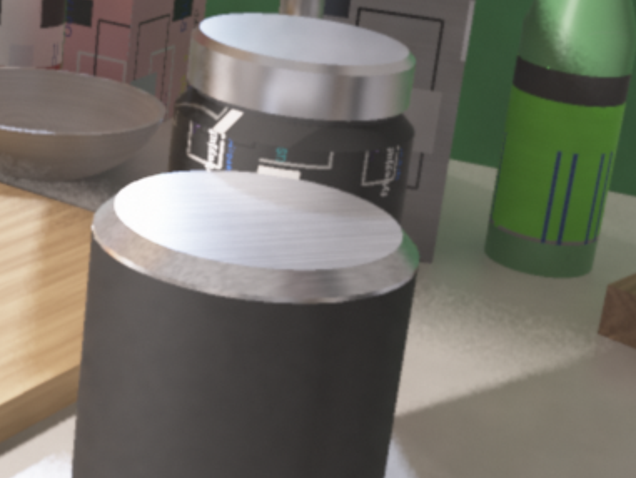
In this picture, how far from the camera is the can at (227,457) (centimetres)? 29.2 cm.
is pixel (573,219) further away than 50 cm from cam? Yes.
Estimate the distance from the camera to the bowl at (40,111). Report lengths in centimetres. 75.7 cm.
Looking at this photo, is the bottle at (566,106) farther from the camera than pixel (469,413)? Yes.
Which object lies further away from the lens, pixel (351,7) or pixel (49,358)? Pixel (351,7).
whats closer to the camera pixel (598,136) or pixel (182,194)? Pixel (182,194).
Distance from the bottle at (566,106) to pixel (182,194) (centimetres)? 35.0 cm.
